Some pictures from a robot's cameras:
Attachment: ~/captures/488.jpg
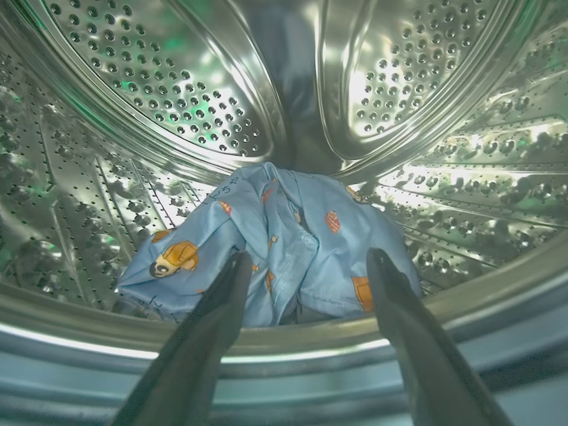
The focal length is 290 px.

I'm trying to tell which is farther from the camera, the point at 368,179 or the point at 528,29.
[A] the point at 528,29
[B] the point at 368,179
[B]
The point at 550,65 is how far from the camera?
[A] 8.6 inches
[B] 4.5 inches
[A]
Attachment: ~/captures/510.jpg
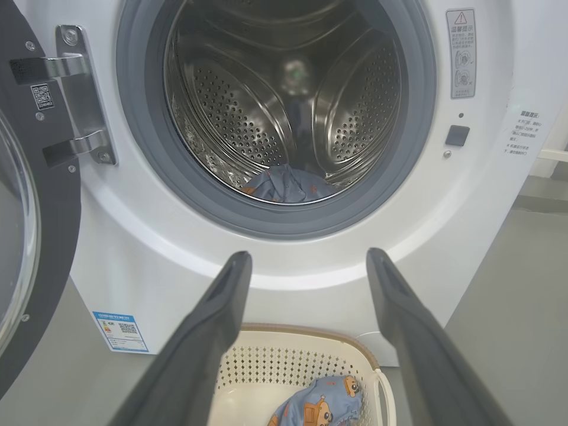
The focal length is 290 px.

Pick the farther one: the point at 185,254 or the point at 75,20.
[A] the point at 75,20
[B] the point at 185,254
[B]
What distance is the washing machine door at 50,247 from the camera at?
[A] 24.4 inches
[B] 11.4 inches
[B]
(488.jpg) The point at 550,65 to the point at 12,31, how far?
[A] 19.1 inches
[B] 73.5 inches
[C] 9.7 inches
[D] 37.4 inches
[A]
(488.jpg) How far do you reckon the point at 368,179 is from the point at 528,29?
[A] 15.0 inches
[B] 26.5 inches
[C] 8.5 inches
[C]
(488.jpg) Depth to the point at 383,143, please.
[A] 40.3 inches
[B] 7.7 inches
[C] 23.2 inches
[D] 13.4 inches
[D]
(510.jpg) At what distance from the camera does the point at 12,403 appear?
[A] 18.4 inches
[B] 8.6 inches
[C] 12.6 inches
[A]
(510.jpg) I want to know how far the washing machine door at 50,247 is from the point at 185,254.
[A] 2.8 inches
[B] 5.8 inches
[B]
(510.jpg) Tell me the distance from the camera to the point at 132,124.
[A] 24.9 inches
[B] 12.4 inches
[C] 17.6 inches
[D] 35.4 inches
[B]
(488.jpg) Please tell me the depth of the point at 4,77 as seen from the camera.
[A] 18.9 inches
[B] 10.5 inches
[B]
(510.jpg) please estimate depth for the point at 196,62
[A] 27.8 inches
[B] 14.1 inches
[B]
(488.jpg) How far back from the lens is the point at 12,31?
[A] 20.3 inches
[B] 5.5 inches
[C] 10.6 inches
[C]
